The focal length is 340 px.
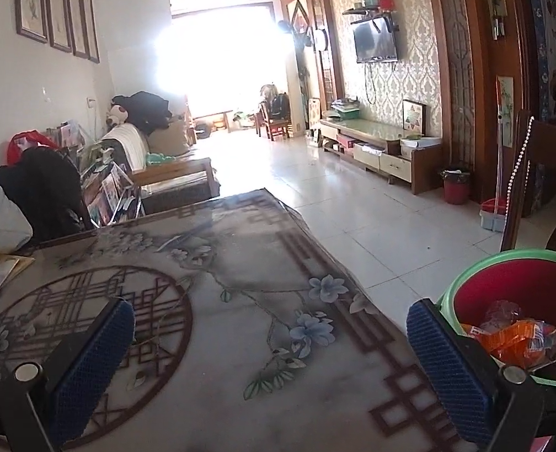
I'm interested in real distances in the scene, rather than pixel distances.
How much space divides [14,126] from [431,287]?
2048 millimetres

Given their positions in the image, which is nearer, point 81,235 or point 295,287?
point 295,287

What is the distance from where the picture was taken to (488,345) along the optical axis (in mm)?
297

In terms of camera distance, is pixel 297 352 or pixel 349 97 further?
pixel 349 97

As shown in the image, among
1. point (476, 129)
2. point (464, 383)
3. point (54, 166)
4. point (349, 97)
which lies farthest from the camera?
point (349, 97)

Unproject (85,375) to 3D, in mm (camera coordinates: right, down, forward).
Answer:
(-51, 41, 74)

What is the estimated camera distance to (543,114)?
1.68m

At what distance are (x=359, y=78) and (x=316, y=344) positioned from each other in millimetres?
3750

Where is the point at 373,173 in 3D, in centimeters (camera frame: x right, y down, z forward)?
(91.9, -49.9, 316.2)

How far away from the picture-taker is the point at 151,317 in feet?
1.53

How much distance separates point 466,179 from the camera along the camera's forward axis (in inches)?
86.50

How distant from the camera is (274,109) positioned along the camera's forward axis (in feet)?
16.34

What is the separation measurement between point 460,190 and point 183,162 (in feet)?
6.54

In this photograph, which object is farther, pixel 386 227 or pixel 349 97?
pixel 349 97

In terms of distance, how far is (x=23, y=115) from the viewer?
3.747 ft

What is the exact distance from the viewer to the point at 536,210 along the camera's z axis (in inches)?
77.17

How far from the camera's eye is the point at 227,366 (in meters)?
0.37

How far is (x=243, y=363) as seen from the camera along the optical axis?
1.213 feet

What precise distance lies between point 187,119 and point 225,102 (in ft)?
4.39

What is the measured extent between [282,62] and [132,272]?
16.339ft

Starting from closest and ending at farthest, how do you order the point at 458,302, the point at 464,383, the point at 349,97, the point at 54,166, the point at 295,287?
the point at 464,383 → the point at 458,302 → the point at 295,287 → the point at 54,166 → the point at 349,97

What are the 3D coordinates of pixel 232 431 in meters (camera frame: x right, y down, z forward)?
(-0.043, 0.201, 0.286)

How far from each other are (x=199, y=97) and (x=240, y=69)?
2.545ft
